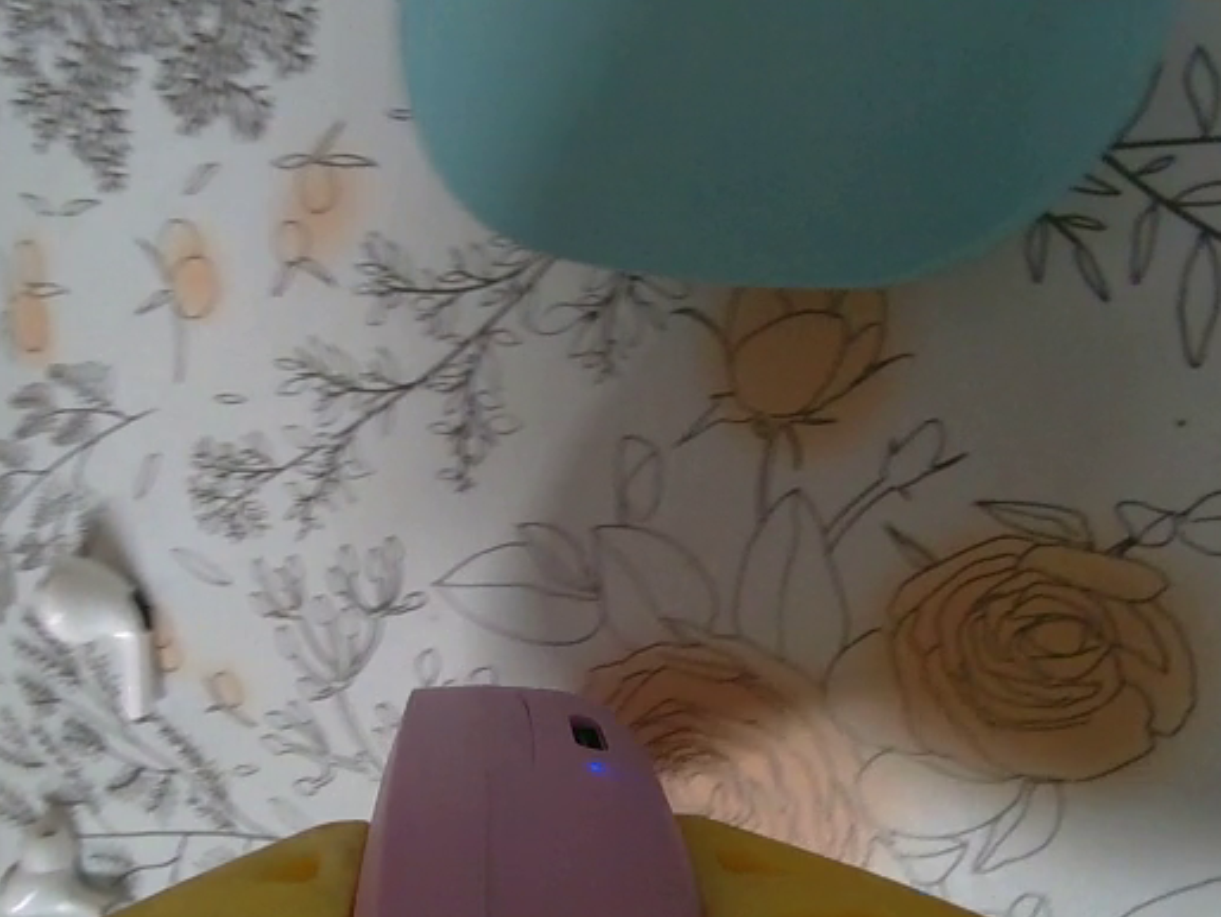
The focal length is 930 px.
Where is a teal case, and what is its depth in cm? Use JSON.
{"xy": [785, 86], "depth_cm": 6.5}
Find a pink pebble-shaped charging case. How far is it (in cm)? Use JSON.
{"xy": [526, 858], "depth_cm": 6.9}
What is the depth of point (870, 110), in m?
0.06
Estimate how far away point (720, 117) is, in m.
0.07
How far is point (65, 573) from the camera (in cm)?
16.5
